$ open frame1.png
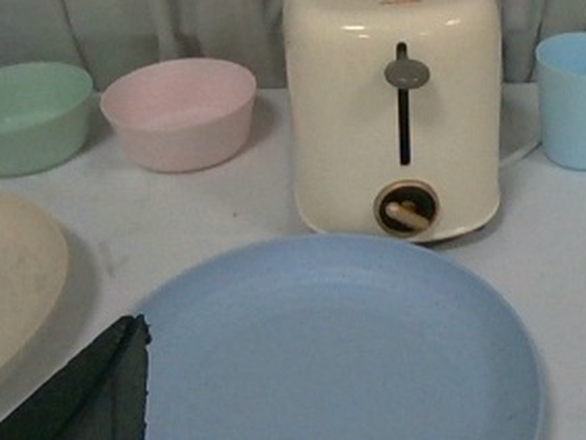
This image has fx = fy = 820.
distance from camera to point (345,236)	0.499 metres
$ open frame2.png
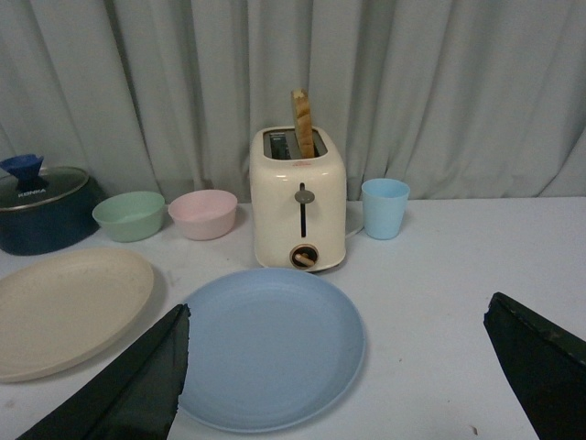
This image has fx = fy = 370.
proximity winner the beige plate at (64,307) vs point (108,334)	point (108,334)
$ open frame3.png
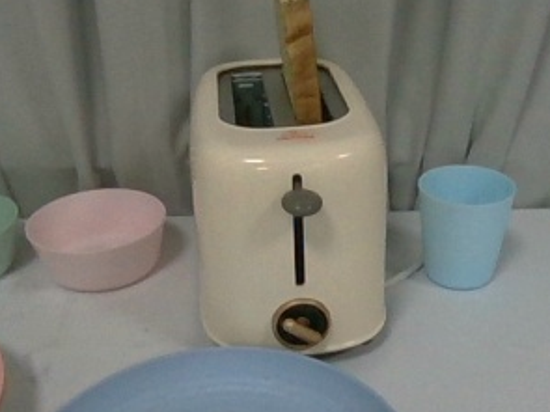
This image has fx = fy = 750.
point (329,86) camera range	0.572 metres
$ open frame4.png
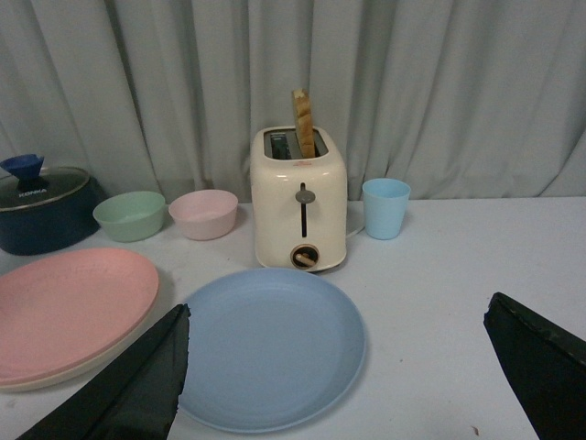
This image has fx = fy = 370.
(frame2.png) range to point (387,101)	0.597 metres
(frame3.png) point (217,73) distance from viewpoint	0.610 metres
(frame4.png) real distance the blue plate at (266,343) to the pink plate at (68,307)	0.270 metres
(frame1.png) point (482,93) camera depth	0.471 metres
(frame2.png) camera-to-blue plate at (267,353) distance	0.402 metres
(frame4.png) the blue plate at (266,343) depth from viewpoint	0.414 metres
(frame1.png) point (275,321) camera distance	0.481 metres
